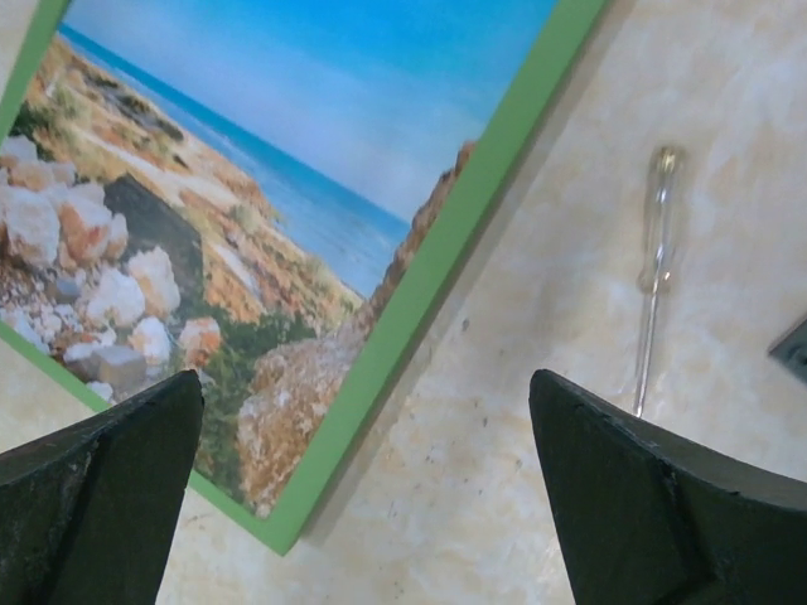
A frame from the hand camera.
**How far is the thin screwdriver from the end of the gripper fingers (mm)? Return JSON.**
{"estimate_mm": 222}

